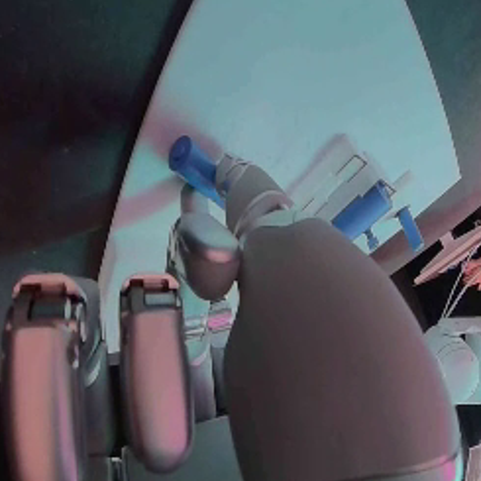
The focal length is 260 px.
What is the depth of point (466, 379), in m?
0.30
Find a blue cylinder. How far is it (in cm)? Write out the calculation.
Position in the image: (185, 160)
Edge pixels: (172, 145), (215, 188)
Span in pixels = √((215 - 172)² + (188 - 145)²) = 61 px
Real span ≈ 2.7 cm
Distance = focal length × real span / span in pixels = 260 × 2.7 / 61 = 11.5 cm
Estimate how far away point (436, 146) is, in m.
0.22
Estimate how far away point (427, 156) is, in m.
0.22
